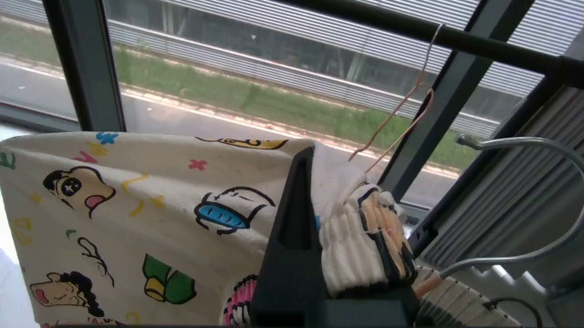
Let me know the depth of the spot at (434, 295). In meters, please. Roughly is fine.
It's about 0.98 meters away.

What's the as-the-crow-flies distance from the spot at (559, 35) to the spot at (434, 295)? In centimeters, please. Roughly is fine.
I'd say 99 centimeters.

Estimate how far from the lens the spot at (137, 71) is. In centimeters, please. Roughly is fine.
136 centimeters or so.

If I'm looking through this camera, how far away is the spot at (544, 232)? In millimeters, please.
About 1349 millimeters.

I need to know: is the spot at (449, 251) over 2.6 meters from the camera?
no

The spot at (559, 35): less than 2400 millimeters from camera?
yes

